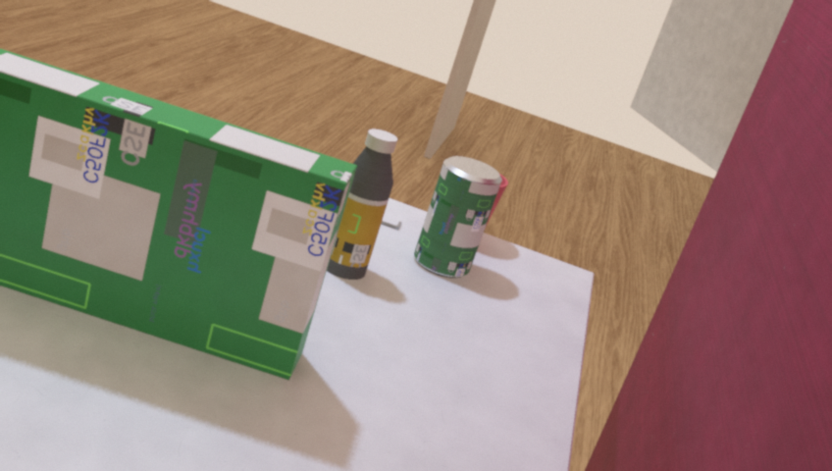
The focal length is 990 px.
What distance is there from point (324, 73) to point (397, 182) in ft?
4.44

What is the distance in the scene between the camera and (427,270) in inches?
43.08

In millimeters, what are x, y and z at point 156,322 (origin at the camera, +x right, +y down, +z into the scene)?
(-213, 71, 812)

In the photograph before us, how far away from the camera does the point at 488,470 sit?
2.578ft

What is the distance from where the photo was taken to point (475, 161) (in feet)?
3.59

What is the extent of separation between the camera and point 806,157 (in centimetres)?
79.9

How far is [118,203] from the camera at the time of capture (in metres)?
0.78

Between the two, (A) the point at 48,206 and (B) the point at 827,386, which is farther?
(A) the point at 48,206

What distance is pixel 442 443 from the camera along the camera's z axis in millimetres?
801

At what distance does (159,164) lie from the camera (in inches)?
29.97

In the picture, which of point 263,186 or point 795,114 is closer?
point 263,186

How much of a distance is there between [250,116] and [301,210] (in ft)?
11.28

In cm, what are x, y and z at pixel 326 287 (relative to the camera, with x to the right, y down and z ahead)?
(-9.0, 5.1, 98.8)

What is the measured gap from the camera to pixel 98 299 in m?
0.81

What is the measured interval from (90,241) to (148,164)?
8.6 centimetres

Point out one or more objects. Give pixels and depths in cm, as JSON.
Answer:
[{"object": "bottle", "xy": [364, 207], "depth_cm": 98.6}]

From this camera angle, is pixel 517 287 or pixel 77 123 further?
pixel 517 287

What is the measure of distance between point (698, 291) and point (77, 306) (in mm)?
611
